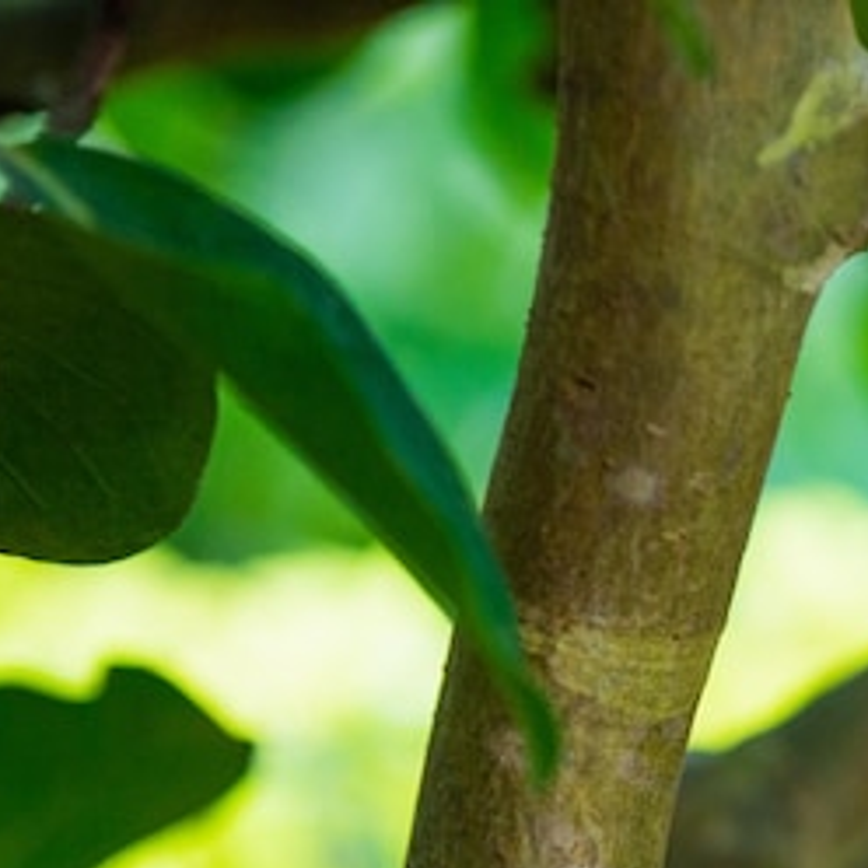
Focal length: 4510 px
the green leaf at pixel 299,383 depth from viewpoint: 31 in.
